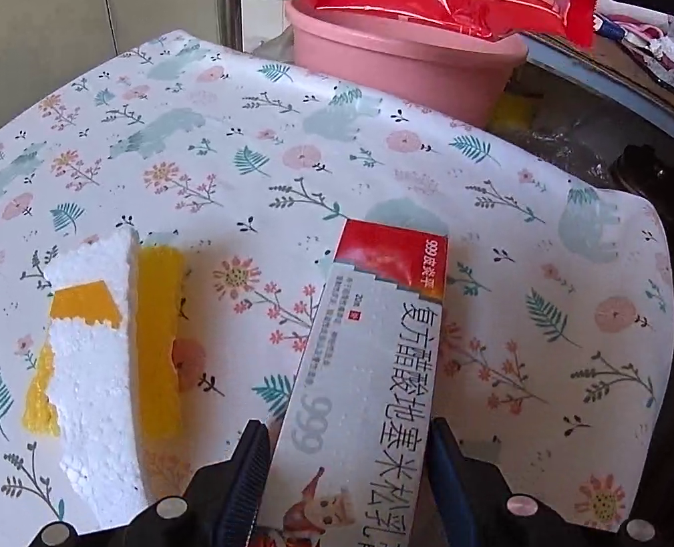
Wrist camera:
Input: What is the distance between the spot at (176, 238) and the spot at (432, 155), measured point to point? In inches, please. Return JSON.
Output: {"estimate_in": 5.7}
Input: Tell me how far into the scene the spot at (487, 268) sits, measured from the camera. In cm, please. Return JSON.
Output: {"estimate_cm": 17.5}
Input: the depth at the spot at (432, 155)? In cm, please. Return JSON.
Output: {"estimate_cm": 22.6}
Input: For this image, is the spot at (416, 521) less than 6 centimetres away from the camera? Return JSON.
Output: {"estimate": false}
